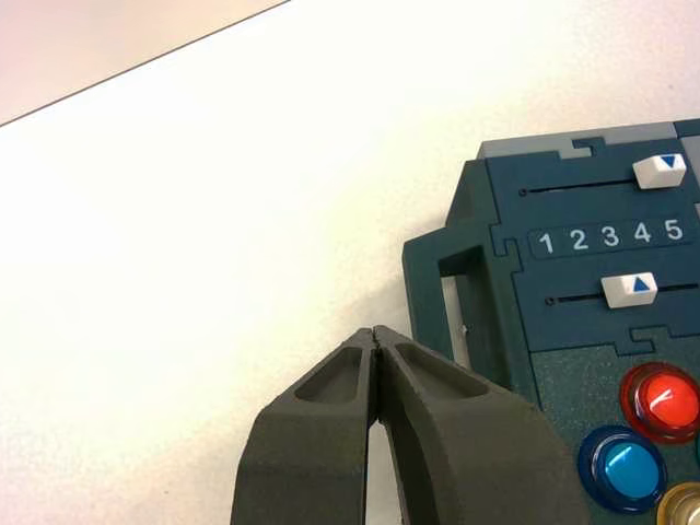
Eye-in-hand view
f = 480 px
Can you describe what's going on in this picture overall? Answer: A dark gripper reaches in from the bottom edge over a pale, brightly lit surface. On the right is part of a dark board with white sliding knobs, a row of printed numbers and some colourful round buttons. The left side of the surface is empty.
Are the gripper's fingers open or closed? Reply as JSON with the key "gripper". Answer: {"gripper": "closed"}
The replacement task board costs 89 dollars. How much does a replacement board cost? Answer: 89 dollars
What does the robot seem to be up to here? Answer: It seems to be getting ready to work the controls on a task board.
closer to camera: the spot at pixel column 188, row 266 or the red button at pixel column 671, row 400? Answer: red button at pixel column 671, row 400
